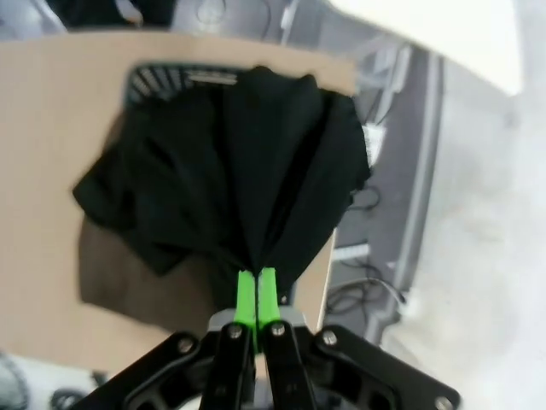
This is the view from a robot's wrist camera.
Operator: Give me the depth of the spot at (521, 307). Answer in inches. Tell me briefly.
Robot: Looking through the camera, the spot at (521, 307) is about 36.5 inches away.
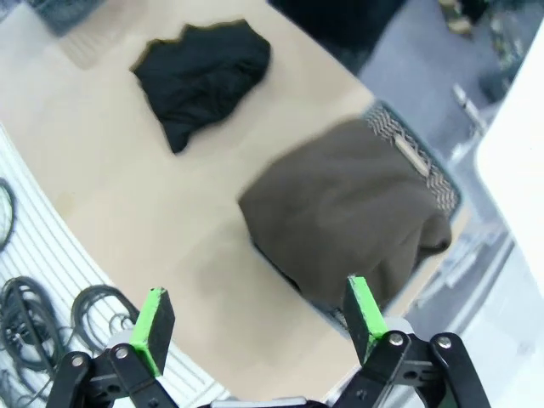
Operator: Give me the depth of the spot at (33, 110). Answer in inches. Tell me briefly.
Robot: Looking through the camera, the spot at (33, 110) is about 18.8 inches away.
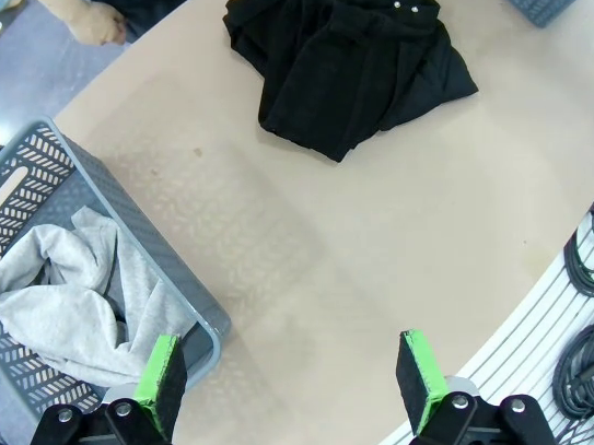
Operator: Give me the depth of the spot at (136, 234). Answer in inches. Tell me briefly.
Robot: Looking through the camera, the spot at (136, 234) is about 13.2 inches away.
